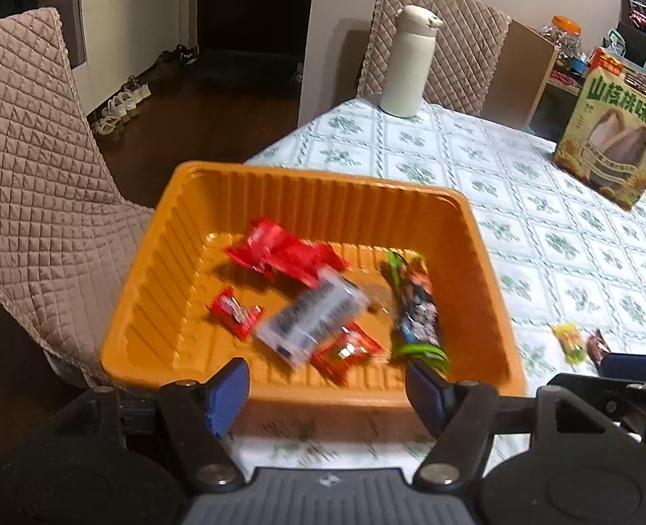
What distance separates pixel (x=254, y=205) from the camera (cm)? 34.5
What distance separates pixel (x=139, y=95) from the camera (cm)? 200.7
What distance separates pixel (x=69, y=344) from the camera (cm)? 58.0
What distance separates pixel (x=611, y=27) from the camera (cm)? 94.3
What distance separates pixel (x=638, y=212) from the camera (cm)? 54.2
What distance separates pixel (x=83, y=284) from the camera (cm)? 67.2
